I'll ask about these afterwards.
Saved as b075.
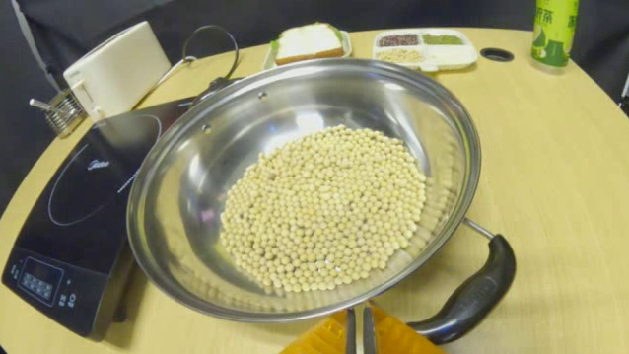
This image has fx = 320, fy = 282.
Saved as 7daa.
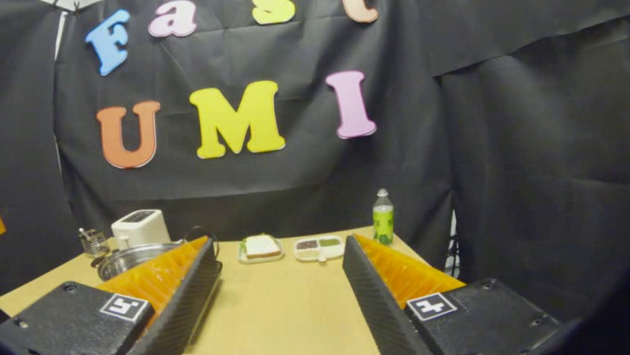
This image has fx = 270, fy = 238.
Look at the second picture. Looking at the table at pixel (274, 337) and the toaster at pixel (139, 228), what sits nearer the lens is the table.
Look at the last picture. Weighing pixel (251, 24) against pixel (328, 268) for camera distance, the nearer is pixel (328, 268).
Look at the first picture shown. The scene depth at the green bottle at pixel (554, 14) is 27.7 cm.
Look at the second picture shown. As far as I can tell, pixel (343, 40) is 100.1 cm from the camera.
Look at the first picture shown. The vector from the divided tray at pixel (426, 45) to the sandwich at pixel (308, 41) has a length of 19.6 cm.
